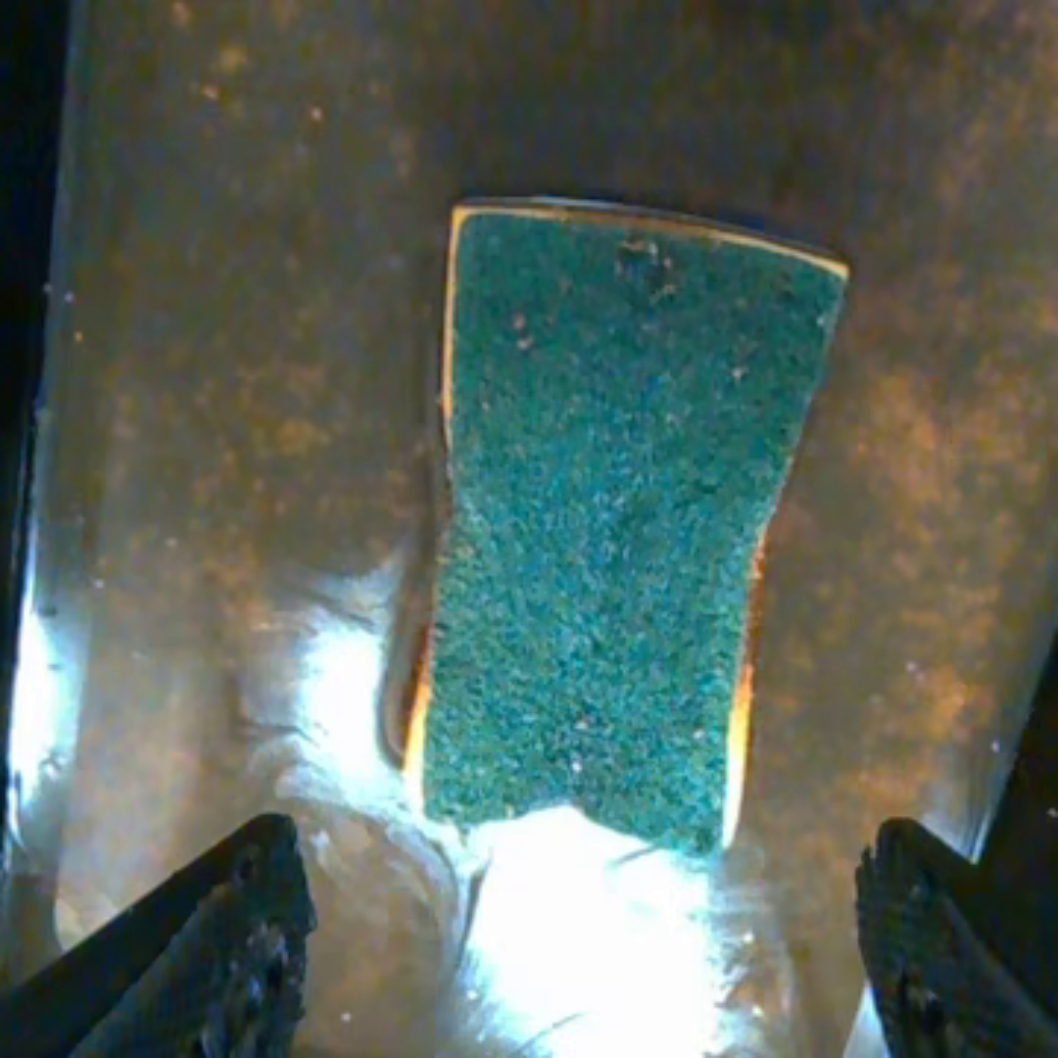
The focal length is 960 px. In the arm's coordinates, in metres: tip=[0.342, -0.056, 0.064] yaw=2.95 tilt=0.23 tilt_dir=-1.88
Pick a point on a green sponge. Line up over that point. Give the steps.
Green sponge: pixel (639, 321)
Where the gripper would land: (569, 699)
Offset right in the picture ≈ 0.008 m
Offset up in the picture ≈ 0.053 m
Picture right, in the arm's axes = (cos(yaw), sin(yaw)) = (cos(2.95), sin(2.95)) = (-0.982, 0.190)
Picture up, in the arm's axes = (-sin(yaw), cos(yaw)) = (-0.190, -0.982)
Move = offset right · picture right + offset up · picture up = 0.008 · (-0.982, 0.190) + 0.053 · (-0.190, -0.982) = (-0.018, -0.051) m
New position = tip + move = (0.342, -0.056) + (-0.018, -0.051) = (0.324, -0.107) m
Distance to move = √((-0.018)² + (-0.051)²) = 0.054 m
Lined up before the move (within 0.02 m)? 0.054 ≥ 0.02, so no
